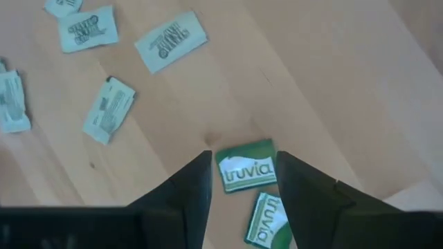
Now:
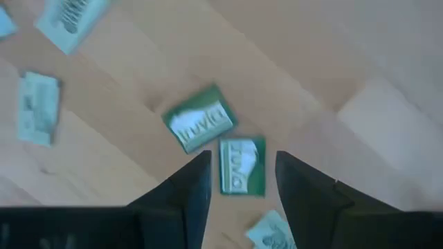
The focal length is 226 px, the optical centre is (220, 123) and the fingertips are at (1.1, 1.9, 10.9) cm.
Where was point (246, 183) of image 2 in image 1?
[271, 239]
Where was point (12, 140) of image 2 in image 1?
[75, 131]
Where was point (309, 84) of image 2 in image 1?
[358, 167]
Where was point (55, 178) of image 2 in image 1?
[98, 173]
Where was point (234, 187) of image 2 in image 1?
[259, 238]
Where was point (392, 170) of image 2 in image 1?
out of view
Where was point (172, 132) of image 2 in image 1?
[218, 169]
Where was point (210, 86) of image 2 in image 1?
[266, 139]
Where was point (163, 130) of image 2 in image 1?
[211, 165]
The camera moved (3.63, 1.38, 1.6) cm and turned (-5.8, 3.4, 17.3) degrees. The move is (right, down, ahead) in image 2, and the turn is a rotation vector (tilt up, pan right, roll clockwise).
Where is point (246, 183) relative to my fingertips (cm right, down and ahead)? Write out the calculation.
Same point in image 1: (271, 239)
Lens distortion: small
Without the rotation = (271, 239) rotated by (5.8, -3.4, -17.3) degrees = (282, 193)
Shift in x = 282 - 246 = 36 px
Pixels from centre = 282 - 220 = 62 px
Depth = (focal length * move right - pixels from centre * move ahead) / shift = (226 * 3.63 - 62 * 1.6) / 36 = (820.38 - 99.2) / 36 = 721.18 / 36 = 20.0 cm
Right of the camera = (x - centre x) * depth / focal length = (246 - 220) * 20.0 / 226 = 2.3 cm
Down from the camera = (y - centre y) * depth / focal length = (183 - 123) * 20.0 / 226 = 5.3 cm
Offset = (right, down, depth) - fingertips = (2.3, 5.3, 20.0) - (1.1, 1.9, 10.9) = (1.2, 3.4, 9.1) cm
Between the fingers? no
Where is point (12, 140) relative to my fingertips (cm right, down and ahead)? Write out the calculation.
Same point in image 1: (75, 131)
Lens distortion: small
Without the rotation = (75, 131) rotated by (5.8, -3.4, -17.3) degrees = (63, 155)
Shift in x = 63 - 12 = 51 px
Pixels from centre = 63 - 220 = -157 px
Depth = (focal length * move right - pixels from centre * move ahead) / shift = (226 * 3.63 - (-157) * 1.6) / 51 = (820.38 - (-251.2)) / 51 = 1071.58 / 51 = 21.0 cm
Right of the camera ≈ -19.6 cm
Down from the camera ≈ 1.6 cm
Offset = (right, down, depth) - fingertips = (-19.6, 1.6, 21.0) - (1.1, 1.9, 10.9) = (-20.7, -0.3, 10.1) cm
Between the fingers? no
